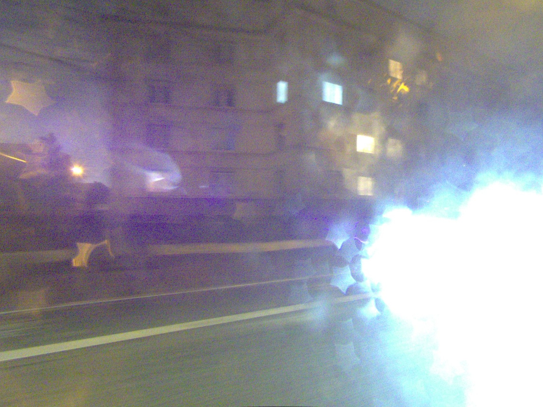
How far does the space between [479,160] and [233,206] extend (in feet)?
80.2

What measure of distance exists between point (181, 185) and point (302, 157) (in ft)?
28.5

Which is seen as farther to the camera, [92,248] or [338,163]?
[338,163]

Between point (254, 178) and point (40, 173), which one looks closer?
point (40, 173)

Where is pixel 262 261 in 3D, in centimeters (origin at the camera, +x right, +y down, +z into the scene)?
(-25, 155, 931)

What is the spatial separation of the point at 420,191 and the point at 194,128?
61.5ft

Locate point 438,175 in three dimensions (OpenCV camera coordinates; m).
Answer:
(14.72, -2.36, 28.98)

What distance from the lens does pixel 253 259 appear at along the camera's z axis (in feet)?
31.4

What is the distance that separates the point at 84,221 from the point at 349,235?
950 cm

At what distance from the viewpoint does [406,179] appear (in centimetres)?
2620

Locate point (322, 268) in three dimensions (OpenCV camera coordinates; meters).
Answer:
(1.29, 1.56, 8.34)

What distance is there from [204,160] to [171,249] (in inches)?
562

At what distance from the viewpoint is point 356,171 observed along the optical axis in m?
23.6

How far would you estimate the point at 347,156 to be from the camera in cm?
2318

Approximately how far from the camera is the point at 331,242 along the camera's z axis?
13.2 m

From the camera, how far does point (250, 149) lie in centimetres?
2410

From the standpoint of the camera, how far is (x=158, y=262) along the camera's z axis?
9.56m

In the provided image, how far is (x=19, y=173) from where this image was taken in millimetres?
11806

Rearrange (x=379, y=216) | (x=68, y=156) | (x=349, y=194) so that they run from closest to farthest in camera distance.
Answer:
(x=68, y=156), (x=349, y=194), (x=379, y=216)

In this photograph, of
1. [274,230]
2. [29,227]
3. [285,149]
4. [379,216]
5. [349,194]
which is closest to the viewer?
[29,227]

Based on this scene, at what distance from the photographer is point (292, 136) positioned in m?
21.1

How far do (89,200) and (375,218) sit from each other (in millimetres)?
25338

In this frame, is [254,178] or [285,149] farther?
[254,178]
